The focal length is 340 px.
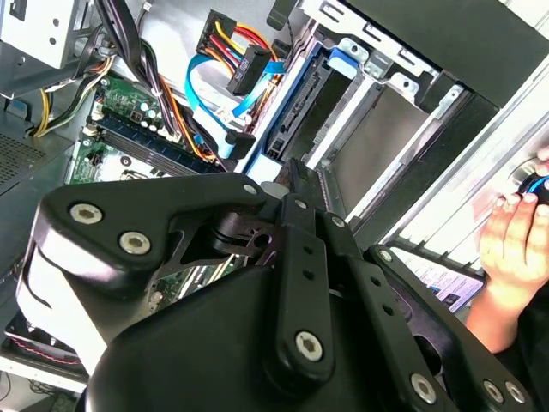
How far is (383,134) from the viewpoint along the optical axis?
0.920ft

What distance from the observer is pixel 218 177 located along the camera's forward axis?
0.115 metres

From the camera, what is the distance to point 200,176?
0.110m

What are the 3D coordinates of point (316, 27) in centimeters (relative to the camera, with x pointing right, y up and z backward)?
(2.6, 10.8, -20.7)

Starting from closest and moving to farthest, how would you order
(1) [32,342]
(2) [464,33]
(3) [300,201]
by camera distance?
1. (3) [300,201]
2. (2) [464,33]
3. (1) [32,342]

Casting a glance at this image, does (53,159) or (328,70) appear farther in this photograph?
(53,159)

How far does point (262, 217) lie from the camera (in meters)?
0.121

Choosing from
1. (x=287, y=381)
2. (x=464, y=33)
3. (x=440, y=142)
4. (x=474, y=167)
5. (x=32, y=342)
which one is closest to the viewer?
(x=287, y=381)

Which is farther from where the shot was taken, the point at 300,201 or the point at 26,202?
the point at 26,202

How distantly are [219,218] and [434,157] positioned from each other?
0.140 metres

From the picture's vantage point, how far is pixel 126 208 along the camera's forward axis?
0.264ft

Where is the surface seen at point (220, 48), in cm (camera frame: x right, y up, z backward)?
(-2.7, 7.9, -17.2)

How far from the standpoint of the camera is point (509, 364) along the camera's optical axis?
1.671 feet

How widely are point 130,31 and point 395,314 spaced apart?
224mm

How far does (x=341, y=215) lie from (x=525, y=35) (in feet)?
0.547

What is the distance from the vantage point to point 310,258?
93mm

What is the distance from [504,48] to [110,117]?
32.6cm

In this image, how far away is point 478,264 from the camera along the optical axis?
45.7 cm

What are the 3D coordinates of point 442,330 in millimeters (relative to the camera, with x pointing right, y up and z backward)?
(50, -38, -100)

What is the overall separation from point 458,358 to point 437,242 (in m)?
0.384

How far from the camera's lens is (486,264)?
1.406ft

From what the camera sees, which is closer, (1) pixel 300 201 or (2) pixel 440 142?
(1) pixel 300 201

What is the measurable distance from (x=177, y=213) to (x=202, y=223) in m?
0.019
